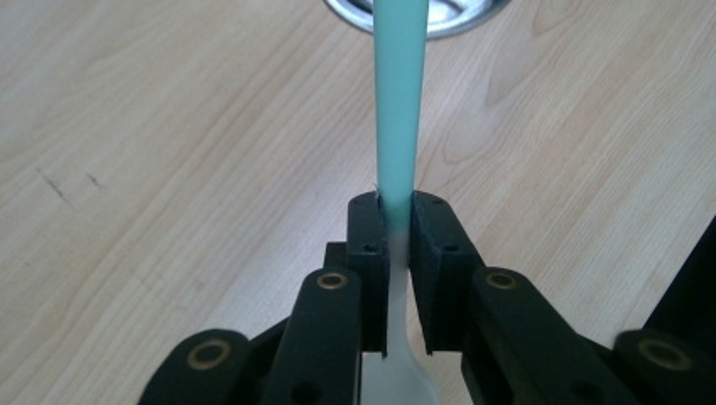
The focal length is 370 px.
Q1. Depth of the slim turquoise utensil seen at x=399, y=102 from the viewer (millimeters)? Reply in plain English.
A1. The distance between the lens and the slim turquoise utensil seen at x=399, y=102 is 82 millimeters.

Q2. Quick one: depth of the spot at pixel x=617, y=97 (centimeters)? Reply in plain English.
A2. Looking through the camera, the spot at pixel x=617, y=97 is about 20.8 centimeters away.

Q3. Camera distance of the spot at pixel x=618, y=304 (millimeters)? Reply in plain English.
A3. The distance between the lens and the spot at pixel x=618, y=304 is 185 millimeters.

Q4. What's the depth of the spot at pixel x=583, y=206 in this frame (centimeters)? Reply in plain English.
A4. The camera sees the spot at pixel x=583, y=206 at a depth of 19.7 centimeters.

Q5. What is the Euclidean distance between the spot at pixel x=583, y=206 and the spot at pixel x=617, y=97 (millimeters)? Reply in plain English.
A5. Between the spot at pixel x=583, y=206 and the spot at pixel x=617, y=97, the distance is 69 millimeters.

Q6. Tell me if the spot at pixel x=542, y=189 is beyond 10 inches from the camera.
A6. Nope.

